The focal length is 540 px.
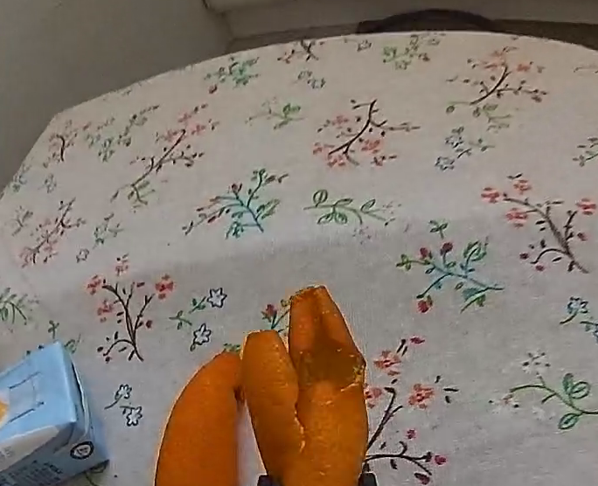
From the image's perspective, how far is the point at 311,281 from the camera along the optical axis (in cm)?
23.3

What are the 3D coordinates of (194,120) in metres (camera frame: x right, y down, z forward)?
(-0.067, -0.081, 0.339)

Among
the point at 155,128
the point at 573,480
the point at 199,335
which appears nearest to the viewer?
the point at 573,480

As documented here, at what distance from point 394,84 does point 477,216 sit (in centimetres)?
11.6

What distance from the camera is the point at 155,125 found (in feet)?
1.162

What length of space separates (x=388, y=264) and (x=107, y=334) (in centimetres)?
14.0

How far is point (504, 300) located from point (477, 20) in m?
0.781

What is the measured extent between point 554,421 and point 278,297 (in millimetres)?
126

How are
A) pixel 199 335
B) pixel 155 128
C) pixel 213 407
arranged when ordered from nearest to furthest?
pixel 213 407 < pixel 199 335 < pixel 155 128

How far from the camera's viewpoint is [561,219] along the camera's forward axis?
22.0 cm

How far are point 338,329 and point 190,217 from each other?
0.171 metres

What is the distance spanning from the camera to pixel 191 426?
186mm

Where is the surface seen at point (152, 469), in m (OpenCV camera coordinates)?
(-0.062, 0.091, 0.202)

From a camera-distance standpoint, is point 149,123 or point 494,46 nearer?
point 494,46

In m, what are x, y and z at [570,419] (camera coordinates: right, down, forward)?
(0.098, 0.059, 0.169)

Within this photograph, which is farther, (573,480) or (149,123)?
(149,123)

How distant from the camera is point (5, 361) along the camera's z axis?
0.875ft

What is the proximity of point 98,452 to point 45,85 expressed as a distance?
1.838 ft

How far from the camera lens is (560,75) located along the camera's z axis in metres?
0.289

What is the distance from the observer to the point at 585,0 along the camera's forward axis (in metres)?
0.734

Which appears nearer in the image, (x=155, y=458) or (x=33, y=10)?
(x=155, y=458)

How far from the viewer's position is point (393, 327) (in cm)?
21.2

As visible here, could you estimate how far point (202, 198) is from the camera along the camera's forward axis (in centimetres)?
28.7
